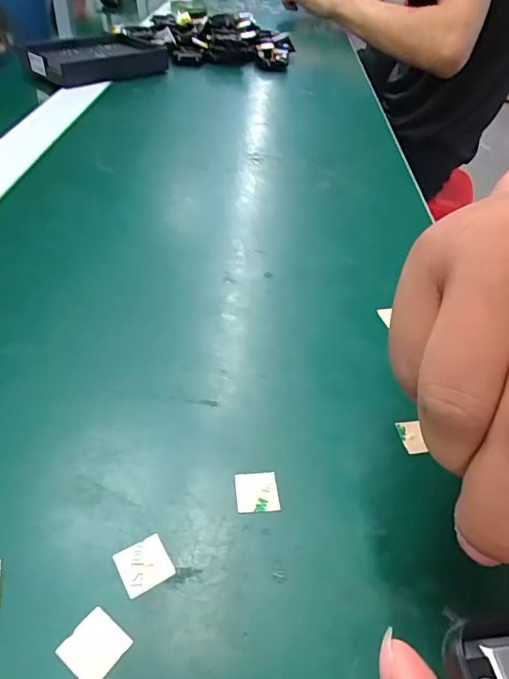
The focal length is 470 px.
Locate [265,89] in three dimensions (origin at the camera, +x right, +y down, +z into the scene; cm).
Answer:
(1.3, -29.2, 55.5)

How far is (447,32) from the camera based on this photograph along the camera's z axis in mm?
694

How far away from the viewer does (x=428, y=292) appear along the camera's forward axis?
0.129 metres

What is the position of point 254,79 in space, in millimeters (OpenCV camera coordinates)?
(0, -319, 585)

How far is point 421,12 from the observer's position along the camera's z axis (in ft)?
2.377

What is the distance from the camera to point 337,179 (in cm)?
39.0

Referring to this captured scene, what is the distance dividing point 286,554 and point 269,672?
0.114ft

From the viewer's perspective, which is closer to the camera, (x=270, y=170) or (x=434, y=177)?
(x=270, y=170)

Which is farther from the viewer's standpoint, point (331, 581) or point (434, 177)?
point (434, 177)

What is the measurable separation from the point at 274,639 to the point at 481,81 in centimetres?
96.4

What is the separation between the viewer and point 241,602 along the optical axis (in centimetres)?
14.9

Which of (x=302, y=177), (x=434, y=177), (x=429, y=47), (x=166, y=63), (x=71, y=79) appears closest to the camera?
(x=302, y=177)

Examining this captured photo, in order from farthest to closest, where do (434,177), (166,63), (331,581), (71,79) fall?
(434,177), (166,63), (71,79), (331,581)

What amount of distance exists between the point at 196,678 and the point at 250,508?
5.4 cm

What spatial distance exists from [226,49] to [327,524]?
0.624 m

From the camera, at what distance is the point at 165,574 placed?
0.152 m

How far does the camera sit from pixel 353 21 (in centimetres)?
83.6

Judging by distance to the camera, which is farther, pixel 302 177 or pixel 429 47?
pixel 429 47

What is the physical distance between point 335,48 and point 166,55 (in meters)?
0.410

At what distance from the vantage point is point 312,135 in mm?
452

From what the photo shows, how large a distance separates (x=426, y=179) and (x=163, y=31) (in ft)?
2.159

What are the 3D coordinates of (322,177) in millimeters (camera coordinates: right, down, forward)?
(55, -132, 387)

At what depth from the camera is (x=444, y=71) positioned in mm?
766
